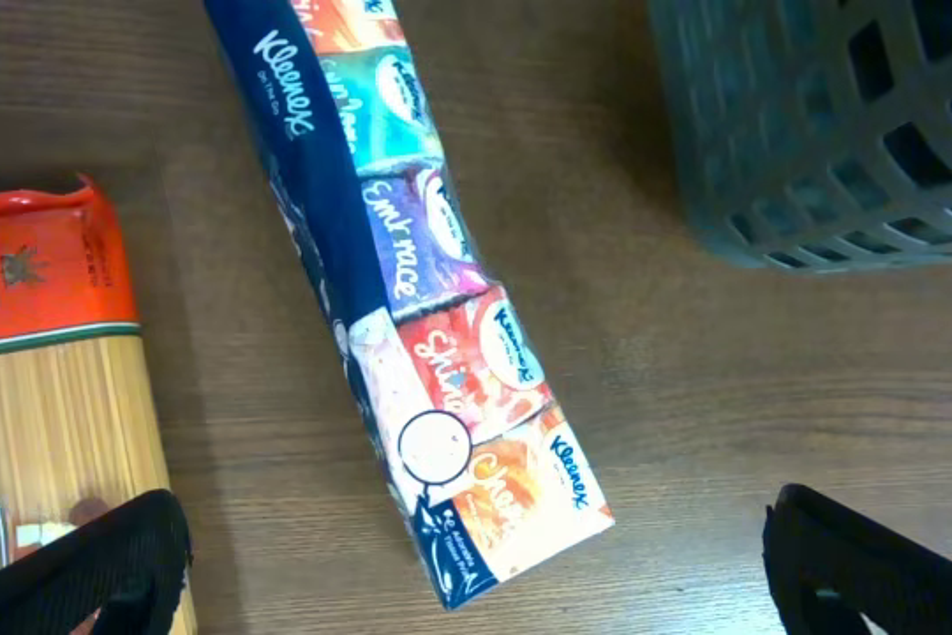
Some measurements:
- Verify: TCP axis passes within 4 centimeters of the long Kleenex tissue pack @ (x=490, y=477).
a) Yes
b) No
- b) No
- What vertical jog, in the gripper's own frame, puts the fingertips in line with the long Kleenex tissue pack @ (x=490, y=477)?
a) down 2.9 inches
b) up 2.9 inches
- a) down 2.9 inches
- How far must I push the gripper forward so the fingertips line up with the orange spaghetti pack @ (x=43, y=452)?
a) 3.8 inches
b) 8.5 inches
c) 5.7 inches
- a) 3.8 inches
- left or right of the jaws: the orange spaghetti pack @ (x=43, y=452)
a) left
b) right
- a) left
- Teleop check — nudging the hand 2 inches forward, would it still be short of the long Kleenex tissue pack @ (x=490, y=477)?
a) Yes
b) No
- a) Yes
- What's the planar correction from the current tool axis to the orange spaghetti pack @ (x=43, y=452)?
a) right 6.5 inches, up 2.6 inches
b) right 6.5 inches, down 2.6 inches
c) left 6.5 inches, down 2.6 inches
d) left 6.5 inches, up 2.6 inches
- c) left 6.5 inches, down 2.6 inches
